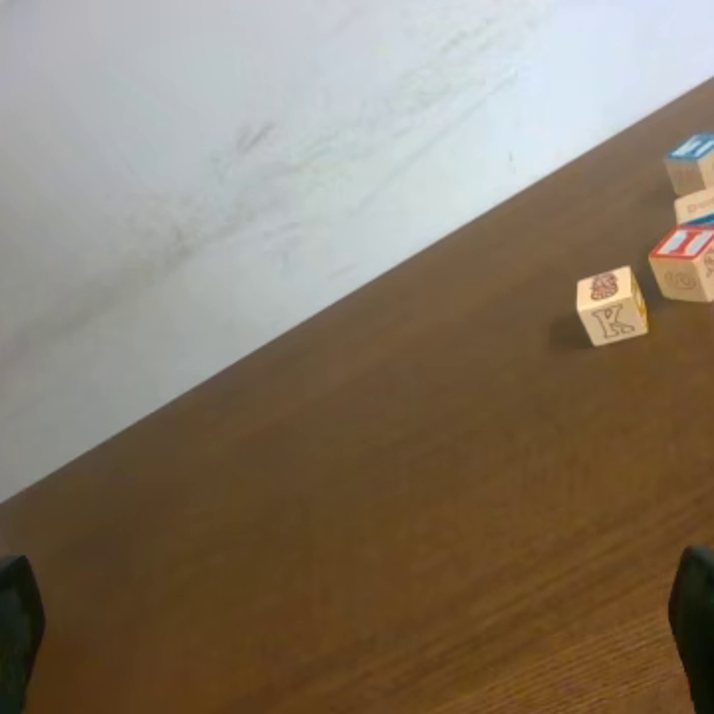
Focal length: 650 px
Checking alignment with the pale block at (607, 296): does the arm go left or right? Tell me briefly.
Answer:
Measured against the claw, the pale block at (607, 296) lies right.
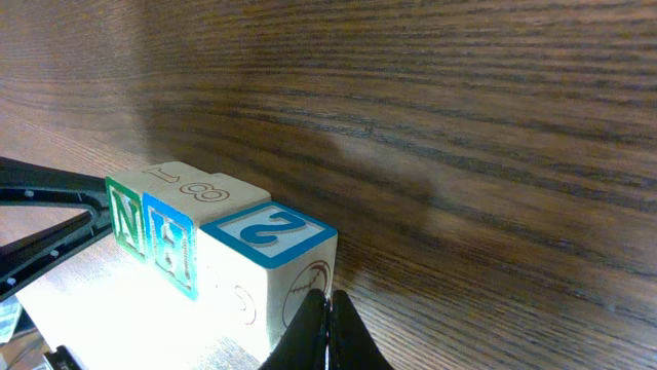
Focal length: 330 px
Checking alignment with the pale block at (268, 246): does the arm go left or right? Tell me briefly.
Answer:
Measured against the claw, the pale block at (268, 246) lies left.
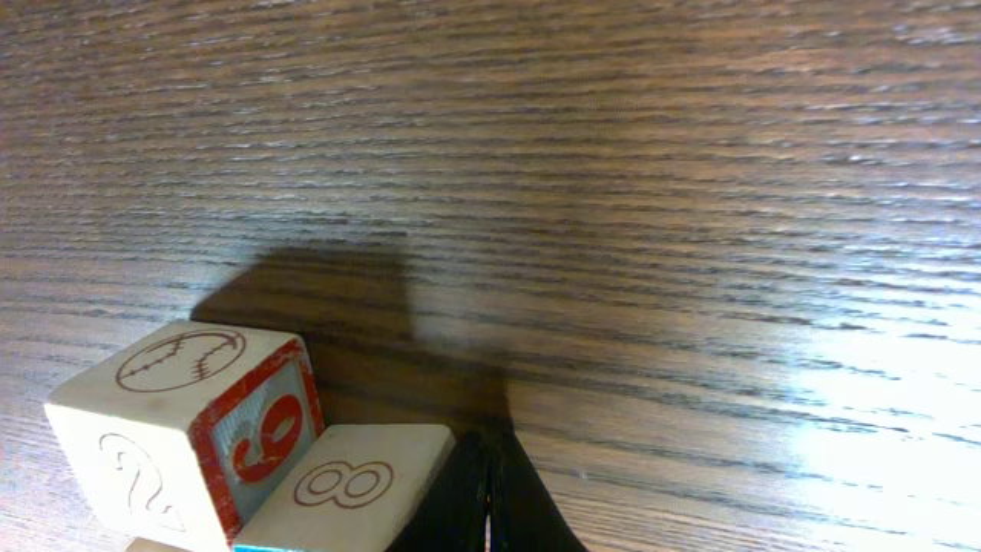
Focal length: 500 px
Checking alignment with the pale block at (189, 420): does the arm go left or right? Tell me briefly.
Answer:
Measured against the claw, the pale block at (189, 420) lies left.
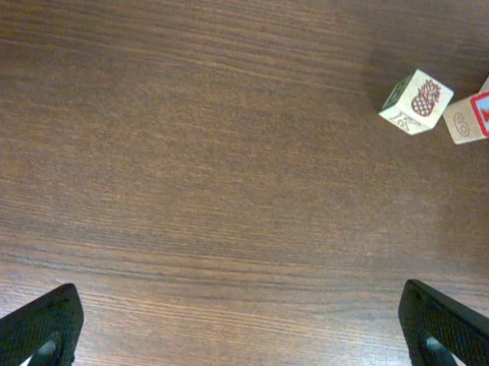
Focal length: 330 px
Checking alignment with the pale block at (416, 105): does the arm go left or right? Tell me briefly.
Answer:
Measured against the claw, the pale block at (416, 105) lies right.
